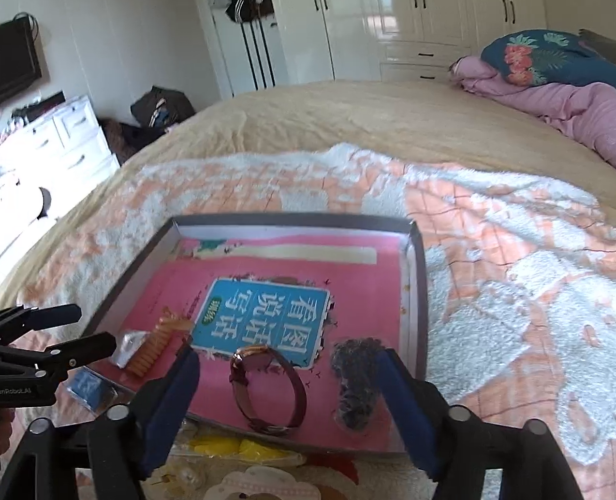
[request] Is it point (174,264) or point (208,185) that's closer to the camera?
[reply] Point (174,264).
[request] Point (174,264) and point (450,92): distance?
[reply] 1.363 m.
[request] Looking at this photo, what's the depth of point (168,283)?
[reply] 0.316 m.
